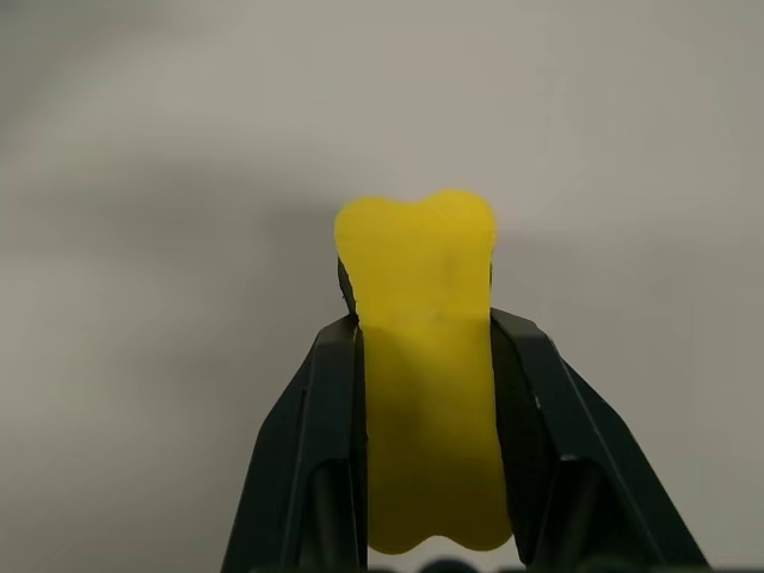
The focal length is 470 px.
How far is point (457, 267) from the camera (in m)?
0.09
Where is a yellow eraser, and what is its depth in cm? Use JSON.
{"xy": [427, 359], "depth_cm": 8.6}
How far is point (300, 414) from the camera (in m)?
0.07
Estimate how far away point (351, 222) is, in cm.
9.4
